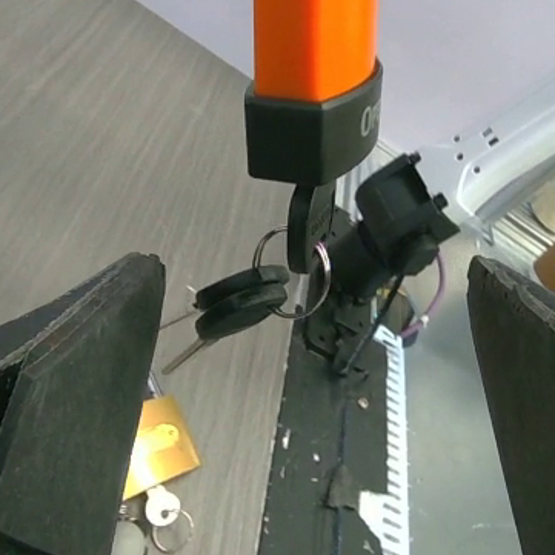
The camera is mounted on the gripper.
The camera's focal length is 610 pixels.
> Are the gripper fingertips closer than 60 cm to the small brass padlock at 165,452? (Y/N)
Y
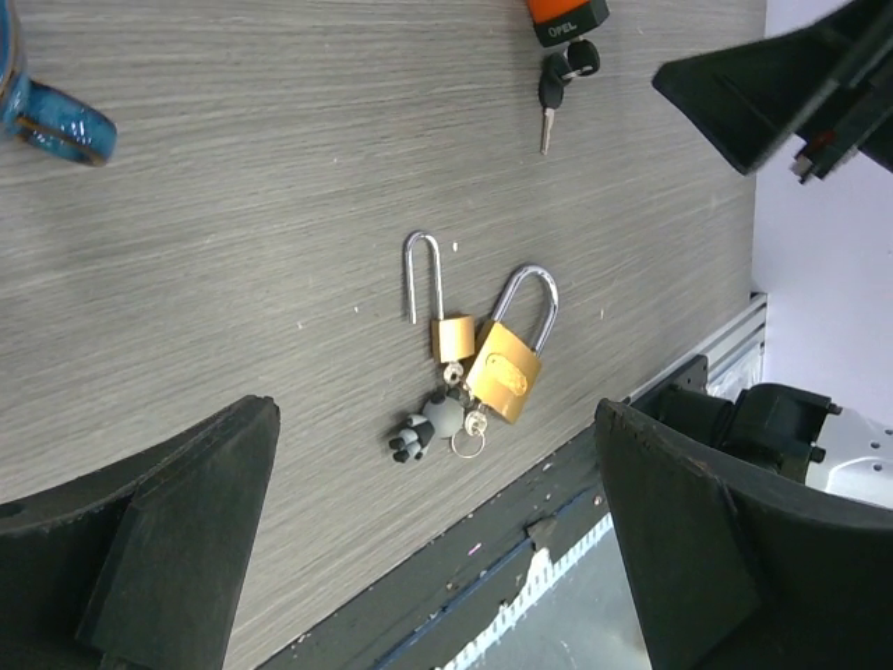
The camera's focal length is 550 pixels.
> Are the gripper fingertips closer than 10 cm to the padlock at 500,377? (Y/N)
N
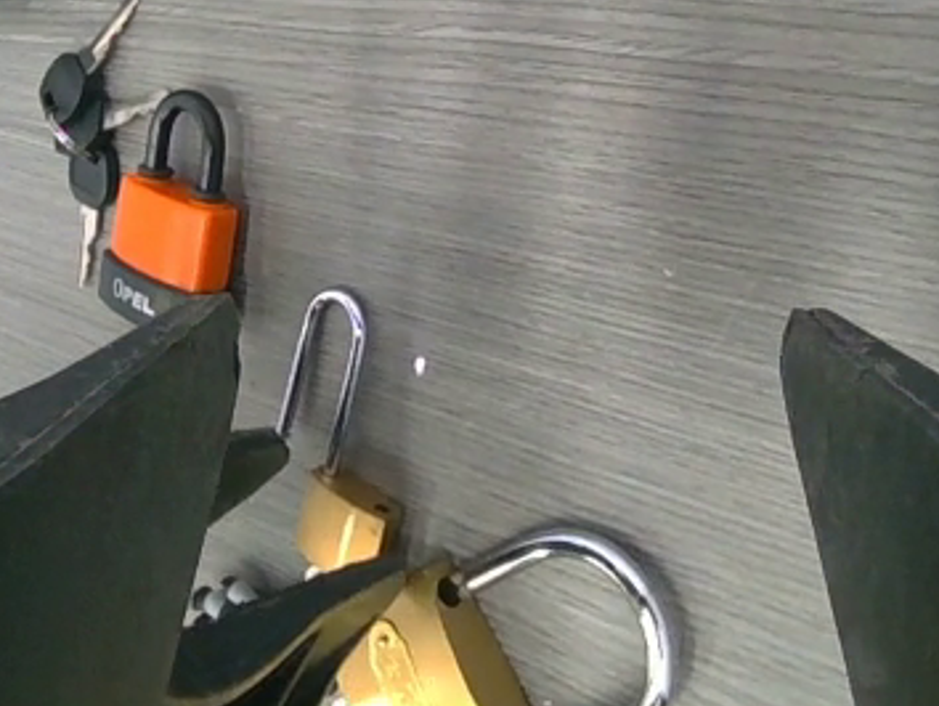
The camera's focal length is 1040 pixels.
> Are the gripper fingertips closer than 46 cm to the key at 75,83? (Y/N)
Y
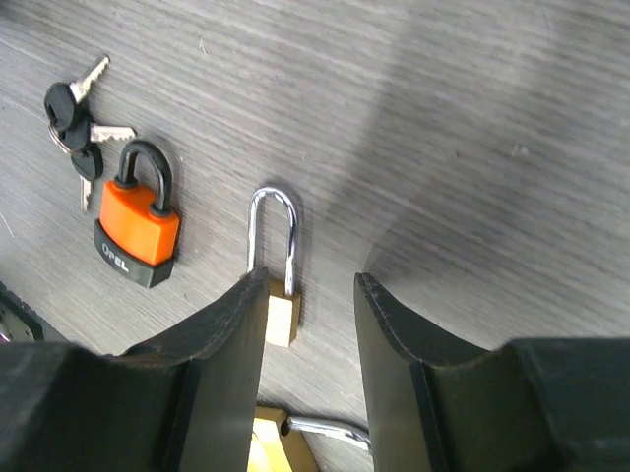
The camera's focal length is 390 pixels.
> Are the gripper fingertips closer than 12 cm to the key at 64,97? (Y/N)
N
